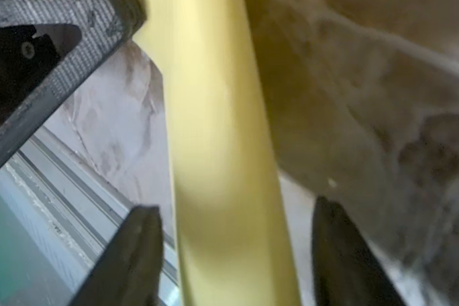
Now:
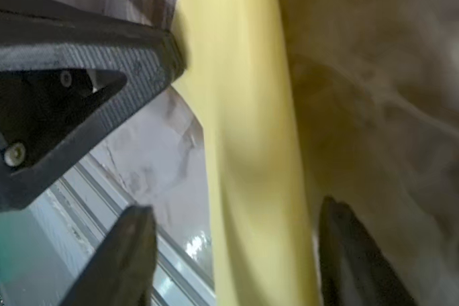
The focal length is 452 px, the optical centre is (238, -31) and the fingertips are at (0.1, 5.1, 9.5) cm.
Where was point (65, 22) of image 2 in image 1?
out of view
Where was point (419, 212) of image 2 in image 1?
[359, 129]
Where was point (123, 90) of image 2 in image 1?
[79, 46]
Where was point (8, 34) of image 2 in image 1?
out of view
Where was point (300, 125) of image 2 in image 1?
[257, 59]
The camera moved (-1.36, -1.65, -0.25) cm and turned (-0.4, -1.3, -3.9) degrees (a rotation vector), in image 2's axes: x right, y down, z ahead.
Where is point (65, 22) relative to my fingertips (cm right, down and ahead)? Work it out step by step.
Same point in image 1: out of view, so can't triangulate
Depth by eye ≈ 15.7 cm
Right of the camera = (x - centre x) * depth / focal length = (65 - 238) * 15.7 / 452 = -6.0 cm
Down from the camera = (y - centre y) * depth / focal length = (22 - (-31)) * 15.7 / 452 = 1.8 cm
From the fingertips = (right, down, depth) - fingertips = (-6.0, 1.8, 15.7) - (0.1, 5.1, 9.5) = (-6.1, -3.3, 6.2) cm
Between the fingers? no
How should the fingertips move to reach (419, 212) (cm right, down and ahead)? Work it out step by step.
Same point in image 1: (359, 129)
Lens distortion: small
With the camera's turn undone = (359, 129) rotated by (0.4, 1.3, 3.9) degrees = (359, 135)
Parallax in y = 135 - 212 = -77 px
Pixels from centre = 135 - (-31) = 166 px
Depth = (focal length * move down - pixels from centre * move ahead) / parallax = (452 * (-1.65) - 166 * (-0.25)) / (-77) = (-745.8 - (-41.5)) / (-77) = -704.3 / (-77) = 9.1 cm
Right of the camera ≈ 3.7 cm
Down from the camera ≈ 4.6 cm
From the fingertips = (right, down, depth) - fingertips = (3.7, 4.6, 9.1) - (0.1, 5.1, 9.5) = (3.6, -0.5, -0.4) cm
Between the fingers? maybe
